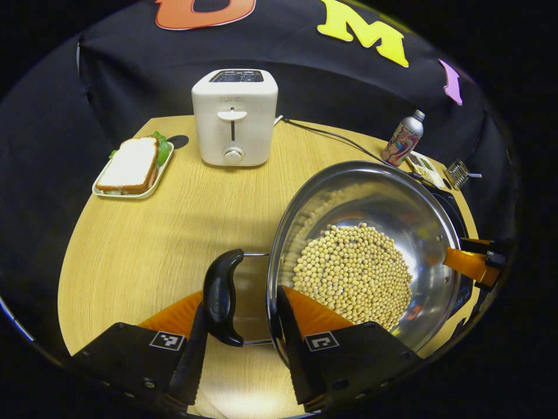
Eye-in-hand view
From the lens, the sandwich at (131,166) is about 21cm away.
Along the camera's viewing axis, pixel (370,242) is 23cm out.
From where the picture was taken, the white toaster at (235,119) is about 20cm away.
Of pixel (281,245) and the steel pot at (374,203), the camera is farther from the steel pot at (374,203).
